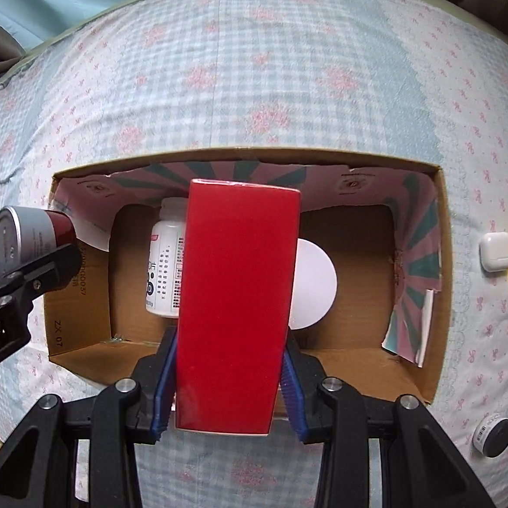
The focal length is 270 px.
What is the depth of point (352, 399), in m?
0.07
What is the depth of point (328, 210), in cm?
23.3
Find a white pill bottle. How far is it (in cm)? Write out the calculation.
Location: (166, 256)
Endpoints: (161, 315), (170, 197)
Size in pixels = sqrt((170 - 161)**2 + (315 - 197)**2) = 118 px
Real size ~ 10.4 cm
Distance = focal length * real size / size in pixels = 270 * 10.4 / 118 = 23.8 cm
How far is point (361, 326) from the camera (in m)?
0.22
